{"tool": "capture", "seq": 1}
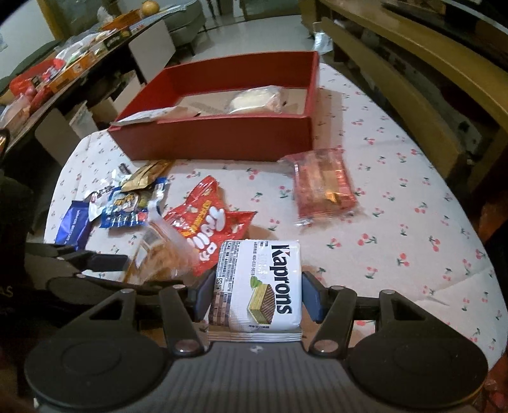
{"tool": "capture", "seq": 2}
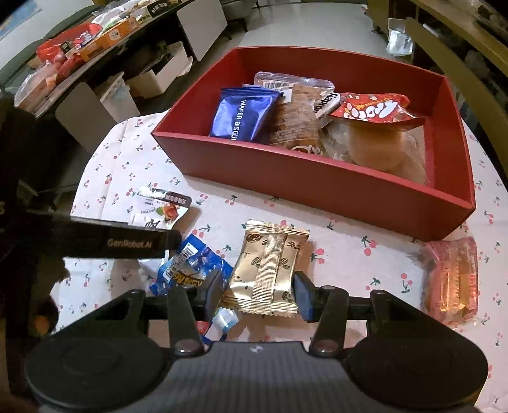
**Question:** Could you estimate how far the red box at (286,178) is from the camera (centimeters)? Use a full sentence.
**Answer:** The z-distance from the camera to the red box at (286,178) is 18.8 cm.

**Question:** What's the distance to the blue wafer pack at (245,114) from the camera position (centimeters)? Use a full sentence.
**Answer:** From the lens, the blue wafer pack at (245,114) is about 22.7 cm away.

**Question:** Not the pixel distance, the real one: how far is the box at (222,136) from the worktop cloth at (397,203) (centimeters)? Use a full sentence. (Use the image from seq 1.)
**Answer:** Measured point to point, the box at (222,136) and the worktop cloth at (397,203) are 21.0 cm apart.

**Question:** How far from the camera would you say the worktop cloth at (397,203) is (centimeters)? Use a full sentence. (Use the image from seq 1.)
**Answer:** Judging by eye, the worktop cloth at (397,203) is 22.4 cm from the camera.

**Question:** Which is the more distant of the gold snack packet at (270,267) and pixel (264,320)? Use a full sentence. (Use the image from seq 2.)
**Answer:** Comparing how far the gold snack packet at (270,267) and pixel (264,320) are from the camera, the farther is pixel (264,320).

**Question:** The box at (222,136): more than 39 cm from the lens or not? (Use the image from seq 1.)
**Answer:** nope

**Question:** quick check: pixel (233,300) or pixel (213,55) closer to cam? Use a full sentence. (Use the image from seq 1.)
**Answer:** Comparing pixel (233,300) and pixel (213,55), the smaller distance from the camera belongs to pixel (233,300).

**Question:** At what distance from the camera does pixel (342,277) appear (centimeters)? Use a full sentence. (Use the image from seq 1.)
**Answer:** Pixel (342,277) lies at roughly 19.9 cm from the camera.

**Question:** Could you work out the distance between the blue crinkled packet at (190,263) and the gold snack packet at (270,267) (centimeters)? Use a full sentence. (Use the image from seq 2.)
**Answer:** Between the blue crinkled packet at (190,263) and the gold snack packet at (270,267), the distance is 7.6 cm.

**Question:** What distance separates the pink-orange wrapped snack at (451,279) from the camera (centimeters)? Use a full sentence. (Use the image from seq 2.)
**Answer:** From where the picture was taken, the pink-orange wrapped snack at (451,279) is about 13.1 cm away.

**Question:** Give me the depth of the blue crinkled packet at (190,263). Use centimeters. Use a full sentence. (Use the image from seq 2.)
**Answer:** The blue crinkled packet at (190,263) appears at a camera distance of 18.8 cm.

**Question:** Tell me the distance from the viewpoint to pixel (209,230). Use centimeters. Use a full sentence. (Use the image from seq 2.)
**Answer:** Along the camera's viewing axis, pixel (209,230) is 22.6 cm out.

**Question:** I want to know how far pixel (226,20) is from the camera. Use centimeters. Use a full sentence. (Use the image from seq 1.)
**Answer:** Measured from the camera, pixel (226,20) is 204.7 cm away.

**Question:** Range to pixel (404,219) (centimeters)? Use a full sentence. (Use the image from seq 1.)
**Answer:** Pixel (404,219) lies at roughly 21.3 cm from the camera.

